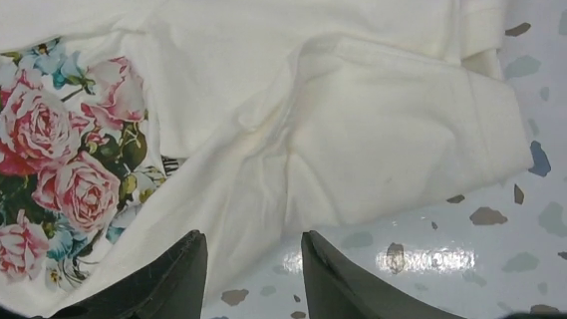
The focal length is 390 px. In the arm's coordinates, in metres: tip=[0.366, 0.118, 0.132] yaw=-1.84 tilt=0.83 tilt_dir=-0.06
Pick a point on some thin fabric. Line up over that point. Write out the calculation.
Thin fabric: pixel (324, 87)
Going straight down, the gripper lands at: (292, 207)
Gap right in the image ≈ 0.021 m
Gap up in the image ≈ 0.078 m
Image right, in the arm's axes = (cos(yaw), sin(yaw)) = (cos(-1.84), sin(-1.84)) = (-0.266, -0.964)
Image up, in the arm's axes = (-sin(yaw), cos(yaw)) = (0.964, -0.266)
Move = gap right × image right + gap up × image up = 0.021 × (-0.266, -0.964) + 0.078 × (0.964, -0.266) = (0.070, -0.041) m
Target = tip + move = (0.366, 0.118) + (0.070, -0.041) = (0.436, 0.077) m
Distance to move = √(0.070² + (-0.041)²) = 0.081 m
Lined up before the move (within 0.02 m)? 0.081 ≥ 0.02, so no
